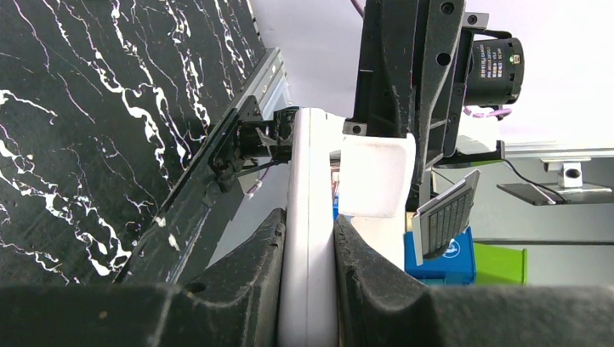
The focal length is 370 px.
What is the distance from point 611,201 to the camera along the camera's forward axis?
73.4 centimetres

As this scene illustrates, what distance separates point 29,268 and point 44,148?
0.097 m

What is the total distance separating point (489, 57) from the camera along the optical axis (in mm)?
291

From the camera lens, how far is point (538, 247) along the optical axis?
9.982 ft

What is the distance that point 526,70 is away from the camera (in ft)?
2.399

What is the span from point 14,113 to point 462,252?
9.386ft

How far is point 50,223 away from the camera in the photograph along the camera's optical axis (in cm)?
31.1

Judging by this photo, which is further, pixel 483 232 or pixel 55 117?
pixel 483 232

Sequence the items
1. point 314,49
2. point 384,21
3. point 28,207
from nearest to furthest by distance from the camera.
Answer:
point 384,21 → point 28,207 → point 314,49

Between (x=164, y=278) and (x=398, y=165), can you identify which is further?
(x=164, y=278)

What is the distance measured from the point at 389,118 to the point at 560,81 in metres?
0.696

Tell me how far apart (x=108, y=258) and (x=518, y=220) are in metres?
3.560

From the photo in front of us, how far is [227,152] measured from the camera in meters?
0.584

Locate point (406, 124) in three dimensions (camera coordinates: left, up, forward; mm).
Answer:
(-52, 25, 189)

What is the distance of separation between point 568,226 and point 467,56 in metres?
3.630

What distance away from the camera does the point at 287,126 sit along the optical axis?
22.32 inches

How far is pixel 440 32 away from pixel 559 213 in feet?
12.222

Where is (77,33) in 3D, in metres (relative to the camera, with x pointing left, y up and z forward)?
(0.212, 0.130, 0.341)

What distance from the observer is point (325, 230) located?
119mm

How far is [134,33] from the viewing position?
0.410 metres

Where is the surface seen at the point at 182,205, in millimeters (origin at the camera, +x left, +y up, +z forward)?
(163, -42, 486)

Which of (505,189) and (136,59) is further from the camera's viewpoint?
(505,189)

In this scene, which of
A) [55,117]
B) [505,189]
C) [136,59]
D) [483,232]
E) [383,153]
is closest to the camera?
[383,153]
